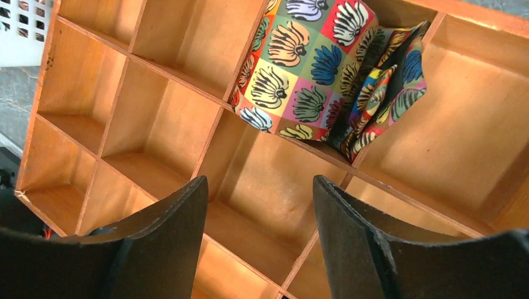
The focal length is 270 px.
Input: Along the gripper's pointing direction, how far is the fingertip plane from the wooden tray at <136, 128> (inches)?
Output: About 3.0 inches
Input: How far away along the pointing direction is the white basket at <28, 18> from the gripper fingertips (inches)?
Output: About 5.5 inches
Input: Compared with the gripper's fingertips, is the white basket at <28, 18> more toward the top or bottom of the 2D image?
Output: Top
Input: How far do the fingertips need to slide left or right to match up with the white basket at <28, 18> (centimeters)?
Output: Left by 19.0 centimeters
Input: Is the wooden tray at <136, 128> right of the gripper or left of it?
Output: Left
